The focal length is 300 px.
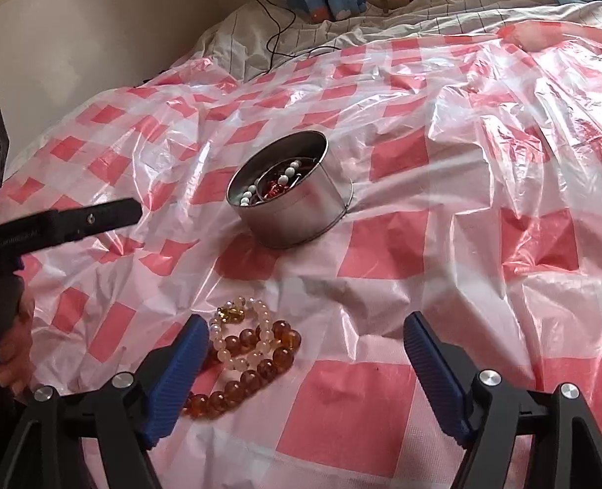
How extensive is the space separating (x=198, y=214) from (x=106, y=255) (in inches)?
5.66

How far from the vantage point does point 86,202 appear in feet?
1.124

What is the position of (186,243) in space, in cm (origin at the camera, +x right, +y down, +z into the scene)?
(-12.2, -0.1, 30.9)

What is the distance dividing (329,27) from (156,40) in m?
0.565

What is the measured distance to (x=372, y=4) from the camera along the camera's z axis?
28.58 inches

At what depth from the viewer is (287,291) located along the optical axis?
196 millimetres

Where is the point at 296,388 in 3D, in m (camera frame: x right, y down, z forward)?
(-0.003, 0.072, 0.141)

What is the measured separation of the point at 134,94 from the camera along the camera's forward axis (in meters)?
0.495

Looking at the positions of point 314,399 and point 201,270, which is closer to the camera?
point 314,399

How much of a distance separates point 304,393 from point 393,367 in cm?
4.5

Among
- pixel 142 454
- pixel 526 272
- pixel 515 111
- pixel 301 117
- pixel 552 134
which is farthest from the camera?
pixel 301 117

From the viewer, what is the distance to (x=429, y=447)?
0.092 m

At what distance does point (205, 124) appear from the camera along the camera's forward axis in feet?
1.642

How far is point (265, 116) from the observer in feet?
1.393

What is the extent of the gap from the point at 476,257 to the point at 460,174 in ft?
0.236

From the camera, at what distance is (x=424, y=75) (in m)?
0.367

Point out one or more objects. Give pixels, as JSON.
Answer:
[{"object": "black cable", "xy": [275, 33]}, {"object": "pale bead bracelet", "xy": [238, 334]}, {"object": "amber bead bracelet", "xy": [250, 366]}]

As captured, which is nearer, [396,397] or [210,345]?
[396,397]
